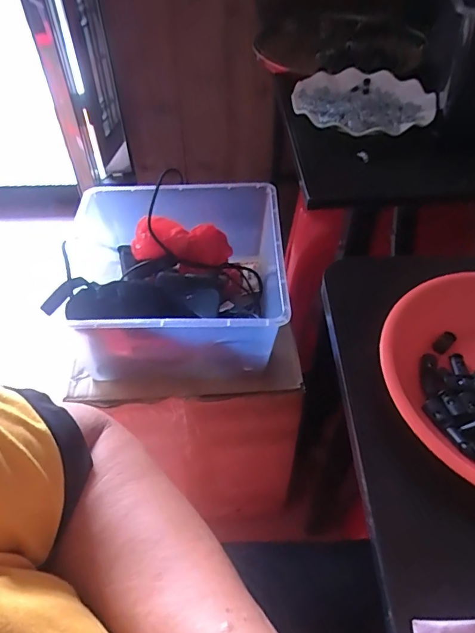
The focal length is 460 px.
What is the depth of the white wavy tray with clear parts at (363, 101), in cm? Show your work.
Edges: (291, 97), (437, 109)
Actual size ≈ 19.3 cm
Size in the image = √((437 - 291)² + (109 - 97)²) = 146 px
Distance = focal length × actual size / size in the image = 460 × 19.3 / 146 = 60.8 cm
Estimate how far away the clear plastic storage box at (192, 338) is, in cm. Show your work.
Edges: (73, 273), (285, 273)
Actual size ≈ 31.5 cm
Size in the image = 285 - 73 = 212 px
Distance = focal length × actual size / size in the image = 460 × 31.5 / 212 = 68.3 cm
